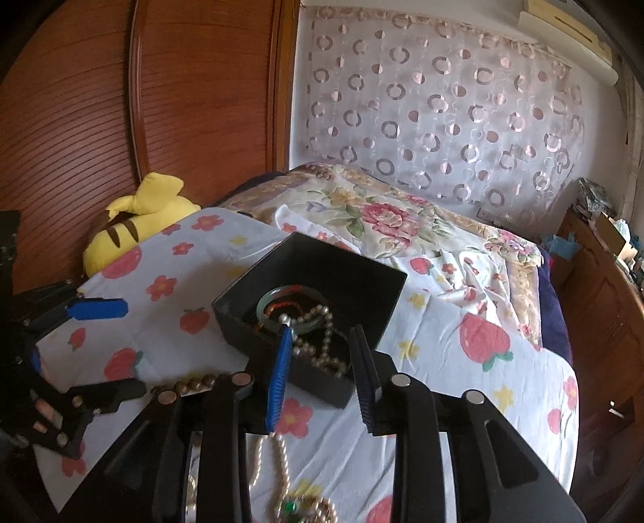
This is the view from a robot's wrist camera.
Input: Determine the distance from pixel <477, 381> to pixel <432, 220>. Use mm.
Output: 962 mm
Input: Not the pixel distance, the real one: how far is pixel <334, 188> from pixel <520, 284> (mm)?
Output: 907 mm
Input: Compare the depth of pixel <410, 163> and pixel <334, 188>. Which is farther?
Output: pixel <410, 163>
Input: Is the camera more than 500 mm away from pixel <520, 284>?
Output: yes
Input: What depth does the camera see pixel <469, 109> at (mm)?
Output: 1240 mm
